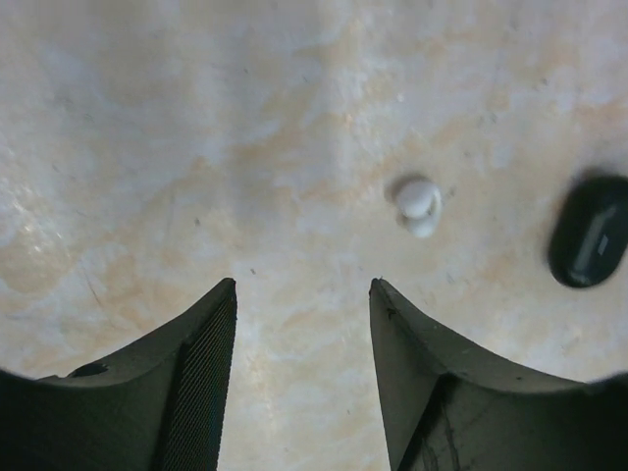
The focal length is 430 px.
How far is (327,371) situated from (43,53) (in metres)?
0.20

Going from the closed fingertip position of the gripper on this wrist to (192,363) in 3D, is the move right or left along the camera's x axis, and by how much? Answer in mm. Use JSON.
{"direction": "left", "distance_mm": 21}

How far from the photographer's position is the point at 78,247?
6.73 inches

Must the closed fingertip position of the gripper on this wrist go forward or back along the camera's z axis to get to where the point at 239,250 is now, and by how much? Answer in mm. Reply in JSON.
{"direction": "forward", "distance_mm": 43}

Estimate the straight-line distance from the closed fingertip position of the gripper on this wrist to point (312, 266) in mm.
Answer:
58

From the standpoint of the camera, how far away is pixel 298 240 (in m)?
0.20

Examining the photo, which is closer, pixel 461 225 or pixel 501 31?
pixel 501 31

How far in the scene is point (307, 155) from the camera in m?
0.18

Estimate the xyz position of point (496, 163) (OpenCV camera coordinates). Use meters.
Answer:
(0.089, -0.035, 0.210)

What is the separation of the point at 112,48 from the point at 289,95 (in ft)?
0.21

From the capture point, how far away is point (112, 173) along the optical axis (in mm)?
161

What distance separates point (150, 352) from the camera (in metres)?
0.08

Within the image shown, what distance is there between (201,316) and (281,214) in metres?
0.09

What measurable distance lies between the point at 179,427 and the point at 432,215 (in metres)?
0.16

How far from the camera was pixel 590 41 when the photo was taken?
19.4cm

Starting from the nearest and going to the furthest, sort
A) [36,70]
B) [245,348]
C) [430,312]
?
[36,70] < [245,348] < [430,312]

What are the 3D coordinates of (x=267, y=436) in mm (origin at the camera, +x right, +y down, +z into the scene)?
(-28, 121, 254)

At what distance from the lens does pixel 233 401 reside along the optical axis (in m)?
0.23

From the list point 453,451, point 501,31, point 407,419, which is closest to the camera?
point 453,451

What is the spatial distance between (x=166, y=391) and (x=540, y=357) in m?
0.29

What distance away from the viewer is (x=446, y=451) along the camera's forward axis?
6.9 cm

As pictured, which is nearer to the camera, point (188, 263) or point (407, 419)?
point (407, 419)

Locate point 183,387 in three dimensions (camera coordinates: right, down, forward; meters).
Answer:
(-0.024, 0.028, 0.077)

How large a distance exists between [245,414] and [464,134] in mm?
189

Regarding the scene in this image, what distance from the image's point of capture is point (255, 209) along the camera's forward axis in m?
0.18

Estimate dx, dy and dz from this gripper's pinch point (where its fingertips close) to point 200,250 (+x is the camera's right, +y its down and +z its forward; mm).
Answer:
(-47, -13, 38)
